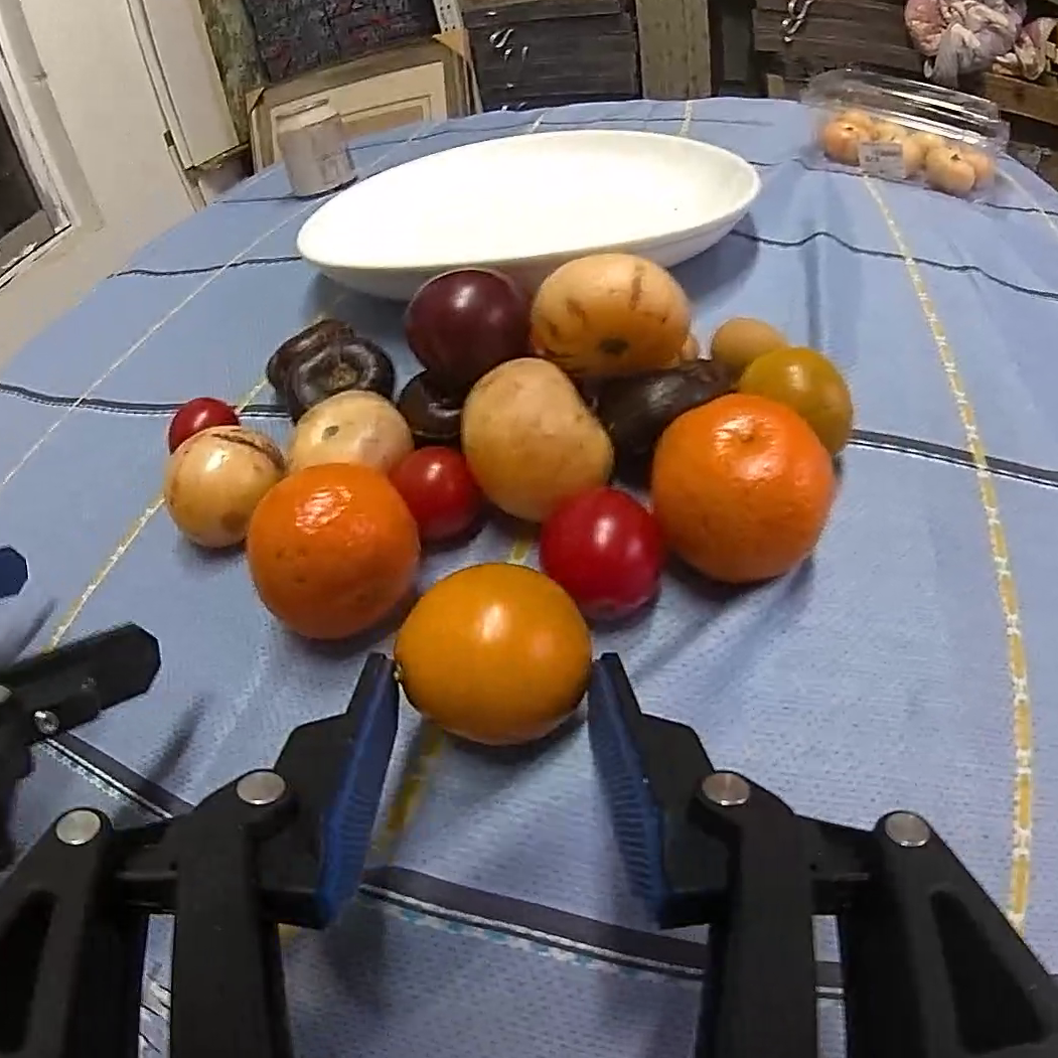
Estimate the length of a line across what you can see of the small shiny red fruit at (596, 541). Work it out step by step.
Actual size ~ 3.2 cm
Edges: (559, 505), (652, 597)
Size in the image = sqrt((652 - 559)**2 + (597 - 505)**2) = 131 px
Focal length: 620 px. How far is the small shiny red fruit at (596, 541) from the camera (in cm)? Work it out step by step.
Distance from the camera = focal length * actual size / size in the image = 620 * 3.2 / 131 = 15.1 cm
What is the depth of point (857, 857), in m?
0.063
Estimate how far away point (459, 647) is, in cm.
11.4
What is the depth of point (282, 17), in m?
1.222
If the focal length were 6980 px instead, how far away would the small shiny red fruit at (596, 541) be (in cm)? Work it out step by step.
Distance from the camera = focal length * actual size / size in the image = 6980 * 3.2 / 131 = 170.5 cm
